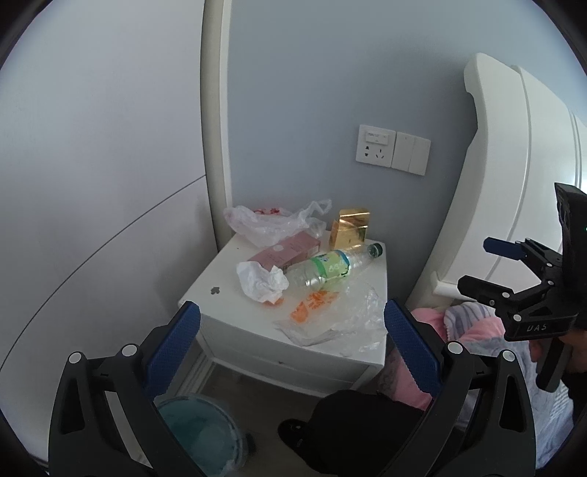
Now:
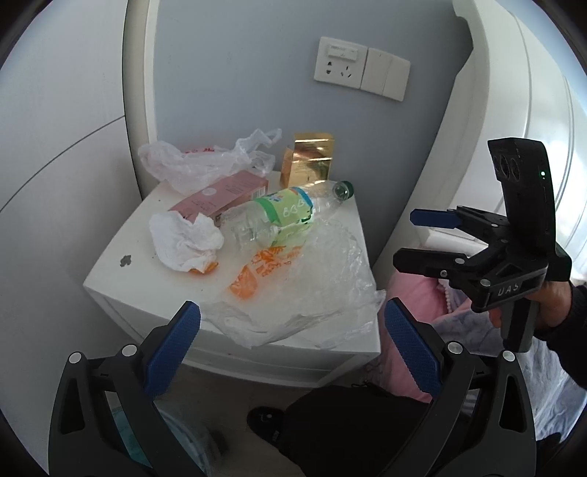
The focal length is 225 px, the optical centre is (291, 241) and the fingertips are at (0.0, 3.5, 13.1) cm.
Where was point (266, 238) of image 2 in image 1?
[317, 285]
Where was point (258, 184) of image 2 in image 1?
[313, 243]
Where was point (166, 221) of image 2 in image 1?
[249, 268]
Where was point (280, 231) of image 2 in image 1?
[326, 281]
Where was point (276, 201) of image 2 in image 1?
[324, 261]
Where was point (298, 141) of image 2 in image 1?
[342, 216]
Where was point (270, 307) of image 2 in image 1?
[315, 328]
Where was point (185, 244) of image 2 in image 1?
[262, 284]
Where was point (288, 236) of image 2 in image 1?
[331, 284]
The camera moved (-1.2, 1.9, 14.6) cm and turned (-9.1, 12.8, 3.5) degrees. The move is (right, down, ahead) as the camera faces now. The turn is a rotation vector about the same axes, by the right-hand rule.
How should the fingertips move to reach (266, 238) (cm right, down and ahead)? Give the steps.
In image 1: (317, 285)
Lens distortion: too large to triangulate
Depth ≈ 26.8 cm
Right of the camera = (x - centre x) · depth / focal length = (266 - 291) · 26.8 / 225 = -3.0 cm
Down from the camera = (y - centre y) · depth / focal length = (238 - 241) · 26.8 / 225 = -0.4 cm
Offset = (right, down, depth) - fingertips = (-3.0, -0.4, 26.8) - (0.0, 3.5, 13.1) = (-3.0, -3.9, 13.7) cm
Is that point where the fingertips would close? no
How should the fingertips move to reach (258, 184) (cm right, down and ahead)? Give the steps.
In image 1: (313, 243)
Lens distortion: too large to triangulate
Depth ≈ 35.6 cm
Right of the camera ≈ -5.3 cm
Down from the camera ≈ -9.3 cm
Offset = (right, down, depth) - fingertips = (-5.3, -9.3, 35.6) - (0.0, 3.5, 13.1) = (-5.3, -12.8, 22.5) cm
Is that point where the fingertips would close? no
